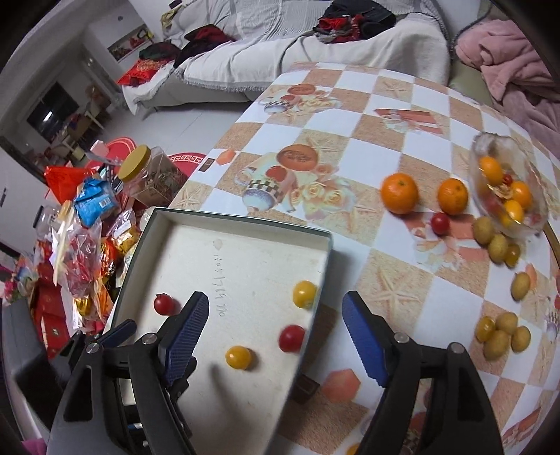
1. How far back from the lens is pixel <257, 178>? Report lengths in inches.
I'd say 9.8 in.
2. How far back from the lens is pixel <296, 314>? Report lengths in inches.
I'd say 6.8 in.
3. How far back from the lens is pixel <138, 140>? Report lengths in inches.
I'd say 69.7 in.
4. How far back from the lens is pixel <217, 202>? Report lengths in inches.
I'd say 9.9 in.
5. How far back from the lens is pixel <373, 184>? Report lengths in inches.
I'd say 7.9 in.
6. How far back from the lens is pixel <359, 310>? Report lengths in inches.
I'd say 3.7 in.
